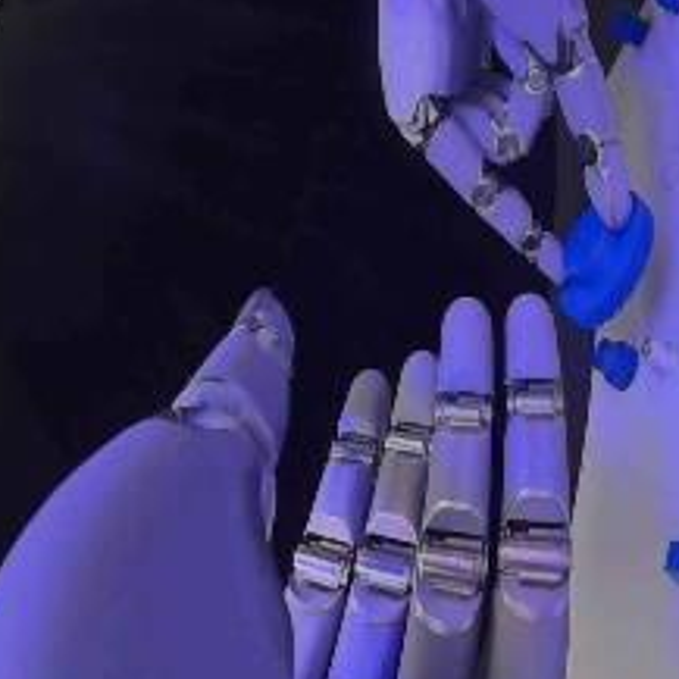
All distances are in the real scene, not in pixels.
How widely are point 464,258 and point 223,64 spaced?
51.2 cm

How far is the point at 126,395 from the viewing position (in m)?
0.584

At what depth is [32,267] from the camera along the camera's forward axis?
2.110 feet

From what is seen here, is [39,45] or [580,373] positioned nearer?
[580,373]

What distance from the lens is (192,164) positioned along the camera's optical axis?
688 millimetres

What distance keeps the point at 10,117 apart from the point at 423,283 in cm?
91.3

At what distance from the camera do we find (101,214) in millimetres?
667

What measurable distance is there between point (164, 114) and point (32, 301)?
0.363 m

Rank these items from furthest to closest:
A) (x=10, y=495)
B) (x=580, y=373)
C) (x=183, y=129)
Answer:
(x=183, y=129)
(x=10, y=495)
(x=580, y=373)

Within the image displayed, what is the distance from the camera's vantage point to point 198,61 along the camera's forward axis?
75.7 centimetres

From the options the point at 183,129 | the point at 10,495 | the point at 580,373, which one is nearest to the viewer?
the point at 580,373

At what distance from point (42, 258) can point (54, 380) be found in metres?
0.199

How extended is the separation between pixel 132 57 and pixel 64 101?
163mm

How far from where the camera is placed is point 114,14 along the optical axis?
821 mm

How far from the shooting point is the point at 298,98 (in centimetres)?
72.5

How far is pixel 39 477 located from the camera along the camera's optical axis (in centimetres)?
54.8

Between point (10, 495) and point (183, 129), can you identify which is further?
point (183, 129)

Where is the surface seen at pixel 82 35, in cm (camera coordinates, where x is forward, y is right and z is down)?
(80.7, -53.8, -60.3)

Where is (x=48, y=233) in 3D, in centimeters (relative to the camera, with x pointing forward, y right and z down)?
(66.1, -51.2, -18.4)

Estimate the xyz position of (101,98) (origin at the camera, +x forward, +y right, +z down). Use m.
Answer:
(0.742, -0.444, -0.416)

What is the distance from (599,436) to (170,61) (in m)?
0.855

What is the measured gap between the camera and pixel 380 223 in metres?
0.660

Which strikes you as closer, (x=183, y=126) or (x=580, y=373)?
(x=580, y=373)
